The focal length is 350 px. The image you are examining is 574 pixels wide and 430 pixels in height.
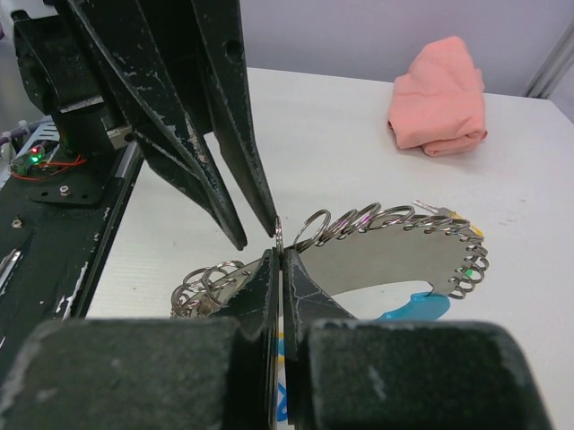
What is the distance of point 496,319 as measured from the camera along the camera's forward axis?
0.337 metres

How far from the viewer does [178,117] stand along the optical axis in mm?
137

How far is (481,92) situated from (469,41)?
0.216 m

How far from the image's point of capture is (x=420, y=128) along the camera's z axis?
47.1 centimetres

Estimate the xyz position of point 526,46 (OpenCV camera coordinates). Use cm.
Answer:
(45.0, -31.9, 65.0)

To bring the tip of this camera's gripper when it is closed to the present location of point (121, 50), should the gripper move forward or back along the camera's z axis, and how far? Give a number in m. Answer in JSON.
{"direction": "back", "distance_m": 0.027}

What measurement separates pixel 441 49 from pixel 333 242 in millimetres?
553

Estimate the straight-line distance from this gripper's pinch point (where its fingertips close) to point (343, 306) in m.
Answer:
0.198

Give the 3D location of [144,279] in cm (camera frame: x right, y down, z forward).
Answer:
(-13.1, 5.9, 32.1)

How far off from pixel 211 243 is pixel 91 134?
18.0 centimetres

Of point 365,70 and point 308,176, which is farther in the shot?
point 365,70

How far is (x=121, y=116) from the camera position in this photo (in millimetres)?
175

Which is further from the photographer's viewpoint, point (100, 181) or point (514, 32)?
point (514, 32)

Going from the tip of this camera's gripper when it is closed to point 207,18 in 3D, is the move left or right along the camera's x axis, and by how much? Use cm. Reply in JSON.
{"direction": "left", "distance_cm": 2.8}

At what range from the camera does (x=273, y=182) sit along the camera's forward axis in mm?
427

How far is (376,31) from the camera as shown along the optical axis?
24.68 inches

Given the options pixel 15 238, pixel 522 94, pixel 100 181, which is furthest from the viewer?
pixel 522 94

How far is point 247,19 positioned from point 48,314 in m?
0.548

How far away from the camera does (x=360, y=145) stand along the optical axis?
1.633 feet

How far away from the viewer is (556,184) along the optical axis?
19.33 inches

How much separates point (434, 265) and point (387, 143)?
1.238ft

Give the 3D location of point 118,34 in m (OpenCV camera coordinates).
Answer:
(-0.058, -0.063, 0.120)

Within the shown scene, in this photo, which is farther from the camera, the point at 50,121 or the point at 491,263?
the point at 50,121

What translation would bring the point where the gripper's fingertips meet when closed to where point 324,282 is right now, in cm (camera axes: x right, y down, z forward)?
(1.9, 1.3, 0.9)

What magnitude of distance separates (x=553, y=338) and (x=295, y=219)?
277mm

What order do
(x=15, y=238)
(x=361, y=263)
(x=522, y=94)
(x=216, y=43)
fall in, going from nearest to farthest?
(x=216, y=43) < (x=361, y=263) < (x=15, y=238) < (x=522, y=94)

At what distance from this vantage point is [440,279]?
17.1 centimetres
